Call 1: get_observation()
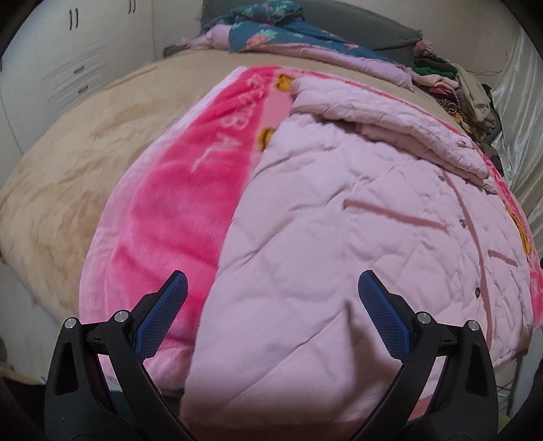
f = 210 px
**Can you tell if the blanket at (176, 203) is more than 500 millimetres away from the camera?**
No

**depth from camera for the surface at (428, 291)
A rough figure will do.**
122 millimetres

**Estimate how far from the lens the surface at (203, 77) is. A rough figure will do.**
533 millimetres

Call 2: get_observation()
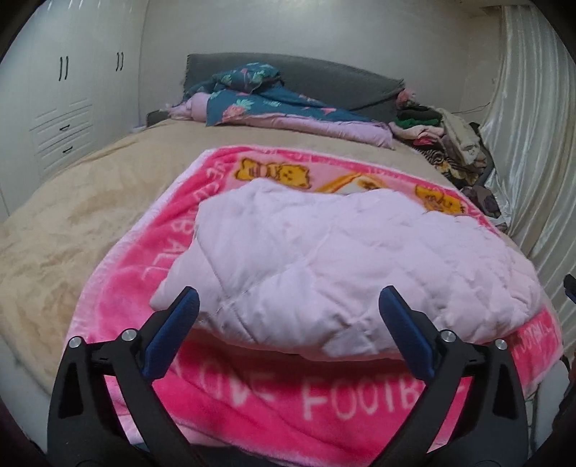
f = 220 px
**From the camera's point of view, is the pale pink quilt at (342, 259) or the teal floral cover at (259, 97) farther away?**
The teal floral cover

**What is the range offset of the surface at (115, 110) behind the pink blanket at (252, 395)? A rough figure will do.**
1369 millimetres

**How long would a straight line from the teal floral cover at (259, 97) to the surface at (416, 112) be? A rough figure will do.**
1306 millimetres

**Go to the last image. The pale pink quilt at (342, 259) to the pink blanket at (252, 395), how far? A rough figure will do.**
155 millimetres

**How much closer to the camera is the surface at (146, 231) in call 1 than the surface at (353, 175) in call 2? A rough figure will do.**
496 millimetres

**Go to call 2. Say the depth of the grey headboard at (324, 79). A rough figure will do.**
1658 millimetres

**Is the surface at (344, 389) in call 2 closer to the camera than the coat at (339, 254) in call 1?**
No

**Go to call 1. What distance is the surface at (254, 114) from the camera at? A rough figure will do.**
324 millimetres

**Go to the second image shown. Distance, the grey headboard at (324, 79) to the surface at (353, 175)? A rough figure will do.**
1544 millimetres

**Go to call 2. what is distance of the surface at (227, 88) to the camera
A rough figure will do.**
1271 millimetres

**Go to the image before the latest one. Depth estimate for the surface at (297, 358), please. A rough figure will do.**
88 millimetres

